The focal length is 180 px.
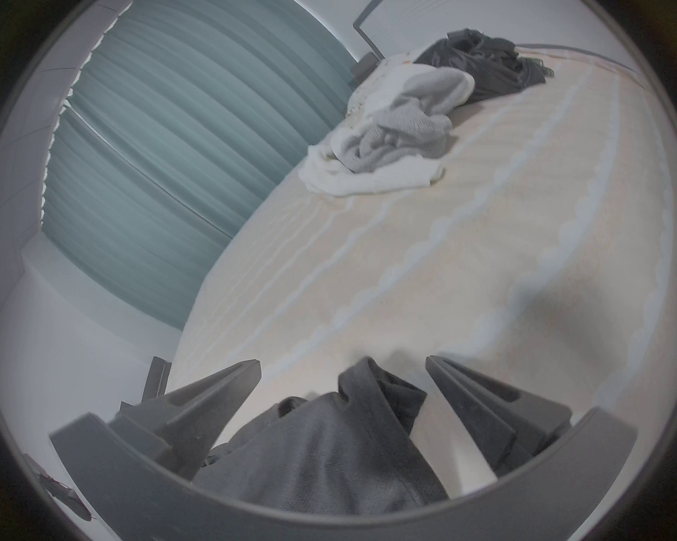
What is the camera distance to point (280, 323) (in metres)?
0.221

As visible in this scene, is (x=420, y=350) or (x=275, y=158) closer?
(x=420, y=350)

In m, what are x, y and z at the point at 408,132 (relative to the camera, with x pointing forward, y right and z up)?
(0.160, 0.075, 0.149)

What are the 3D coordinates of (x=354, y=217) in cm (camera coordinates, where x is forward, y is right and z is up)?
(23.1, 2.2, 6.9)

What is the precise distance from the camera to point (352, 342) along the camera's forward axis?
141 mm

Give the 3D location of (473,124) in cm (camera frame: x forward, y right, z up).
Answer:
(16.8, 18.2, 19.7)

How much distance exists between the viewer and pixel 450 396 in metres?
0.064

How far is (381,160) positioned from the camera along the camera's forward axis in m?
0.204

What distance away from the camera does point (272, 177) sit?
1.276 meters

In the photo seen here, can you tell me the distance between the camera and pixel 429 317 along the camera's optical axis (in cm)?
11.1

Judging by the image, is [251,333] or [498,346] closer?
[498,346]

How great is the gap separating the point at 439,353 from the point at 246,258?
0.557 meters

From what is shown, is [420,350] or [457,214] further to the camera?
[457,214]

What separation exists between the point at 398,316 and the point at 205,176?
1.626m

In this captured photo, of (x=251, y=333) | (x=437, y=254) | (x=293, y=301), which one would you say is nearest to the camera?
(x=437, y=254)

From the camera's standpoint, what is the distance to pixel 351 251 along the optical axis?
20.0 cm

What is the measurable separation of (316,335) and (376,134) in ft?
0.814

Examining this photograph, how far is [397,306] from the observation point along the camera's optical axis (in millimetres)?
131

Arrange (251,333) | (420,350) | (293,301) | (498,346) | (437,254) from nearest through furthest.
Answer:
(498,346) → (420,350) → (437,254) → (293,301) → (251,333)

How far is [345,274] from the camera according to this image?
7.39 inches

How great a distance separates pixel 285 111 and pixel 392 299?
1.505 meters

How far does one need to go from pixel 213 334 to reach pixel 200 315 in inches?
14.65

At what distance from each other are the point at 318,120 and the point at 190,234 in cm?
141.6
